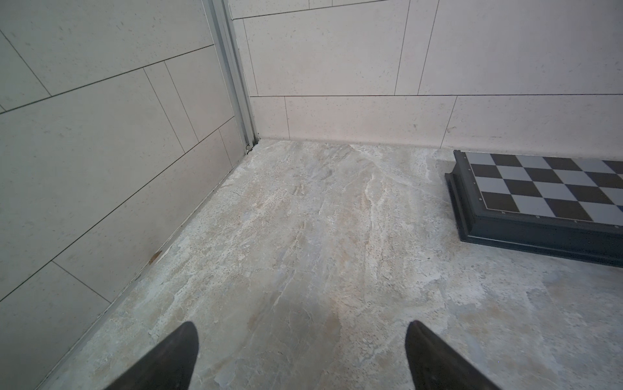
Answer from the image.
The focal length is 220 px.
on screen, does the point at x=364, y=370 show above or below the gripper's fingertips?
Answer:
The point at x=364, y=370 appears below the gripper's fingertips in the photo.
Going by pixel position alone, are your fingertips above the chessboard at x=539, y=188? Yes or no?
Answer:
No.
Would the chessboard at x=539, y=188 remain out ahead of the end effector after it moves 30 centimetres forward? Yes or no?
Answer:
no
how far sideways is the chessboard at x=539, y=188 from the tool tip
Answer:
Approximately 10.1 inches to the right.
